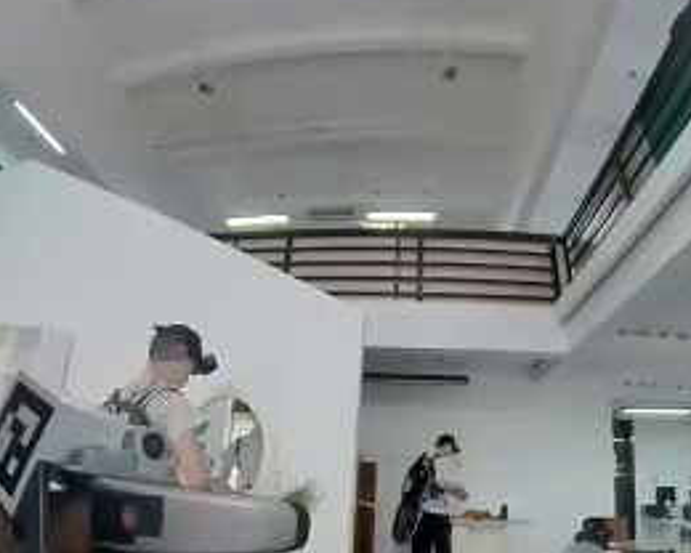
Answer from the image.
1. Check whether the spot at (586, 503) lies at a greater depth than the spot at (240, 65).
No
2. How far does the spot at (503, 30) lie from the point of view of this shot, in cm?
The spot at (503, 30) sits 449 cm from the camera.
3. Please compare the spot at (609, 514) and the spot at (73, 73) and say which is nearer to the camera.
Comparing the spot at (609, 514) and the spot at (73, 73), the smaller distance from the camera belongs to the spot at (609, 514).
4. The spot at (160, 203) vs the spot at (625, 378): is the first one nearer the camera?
No
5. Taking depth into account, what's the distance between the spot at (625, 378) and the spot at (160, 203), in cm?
Measured point to point, the spot at (625, 378) and the spot at (160, 203) are 817 cm apart.
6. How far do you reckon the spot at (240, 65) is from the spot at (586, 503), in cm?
Measured in 3D, the distance from the spot at (240, 65) to the spot at (586, 503) is 692 cm.
